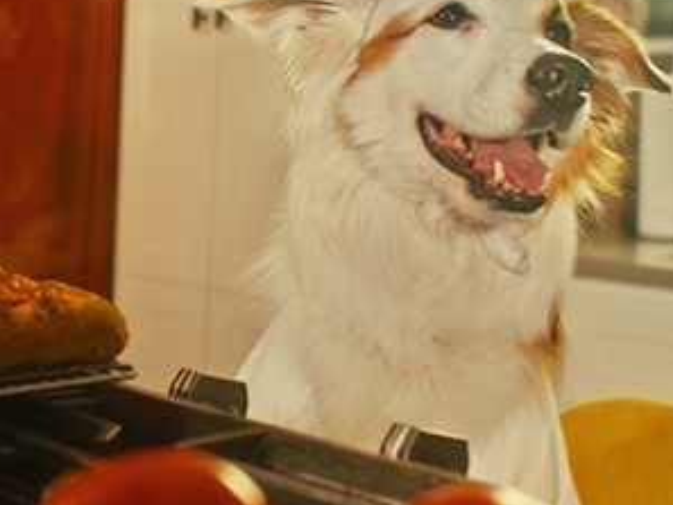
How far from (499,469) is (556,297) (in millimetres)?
324

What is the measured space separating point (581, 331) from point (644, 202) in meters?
0.59

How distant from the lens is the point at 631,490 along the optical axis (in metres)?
1.85

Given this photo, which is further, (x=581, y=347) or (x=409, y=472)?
(x=581, y=347)

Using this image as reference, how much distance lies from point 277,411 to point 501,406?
1.11 ft

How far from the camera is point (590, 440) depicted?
1888 millimetres

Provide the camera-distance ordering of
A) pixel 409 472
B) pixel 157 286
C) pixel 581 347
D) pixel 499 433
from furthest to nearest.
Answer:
pixel 157 286 > pixel 581 347 > pixel 499 433 > pixel 409 472

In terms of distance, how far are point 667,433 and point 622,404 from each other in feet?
0.27

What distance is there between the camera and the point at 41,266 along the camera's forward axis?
12.0ft

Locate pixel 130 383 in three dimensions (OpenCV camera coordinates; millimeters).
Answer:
(-164, 105, 1064)

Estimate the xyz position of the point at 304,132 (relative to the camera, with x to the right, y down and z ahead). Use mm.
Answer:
(-53, -194, 2181)

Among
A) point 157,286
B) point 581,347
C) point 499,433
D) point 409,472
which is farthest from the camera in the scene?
point 157,286

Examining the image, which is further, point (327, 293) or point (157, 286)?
point (157, 286)

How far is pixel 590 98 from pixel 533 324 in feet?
1.15

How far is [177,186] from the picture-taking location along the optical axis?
3.37 metres

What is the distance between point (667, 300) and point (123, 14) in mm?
1659

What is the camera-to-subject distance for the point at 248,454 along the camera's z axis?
816 millimetres

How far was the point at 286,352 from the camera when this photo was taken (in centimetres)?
216

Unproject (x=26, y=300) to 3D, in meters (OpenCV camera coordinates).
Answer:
(-0.23, 0.04, 0.97)

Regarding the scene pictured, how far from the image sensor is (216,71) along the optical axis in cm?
327

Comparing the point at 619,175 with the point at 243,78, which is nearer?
the point at 619,175

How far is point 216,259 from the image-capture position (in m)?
3.26

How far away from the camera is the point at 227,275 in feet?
10.6
